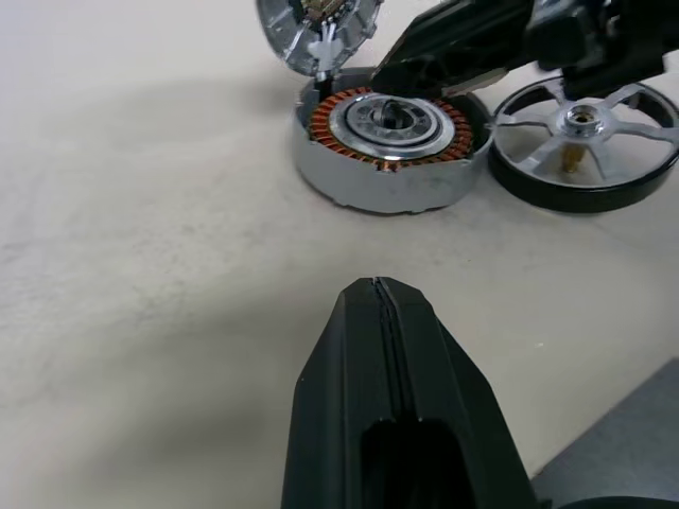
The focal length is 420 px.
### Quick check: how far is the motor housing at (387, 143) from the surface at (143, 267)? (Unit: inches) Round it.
approx. 4 inches

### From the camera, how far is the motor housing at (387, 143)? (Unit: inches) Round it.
approx. 7 inches

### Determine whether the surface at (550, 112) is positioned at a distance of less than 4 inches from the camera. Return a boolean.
false

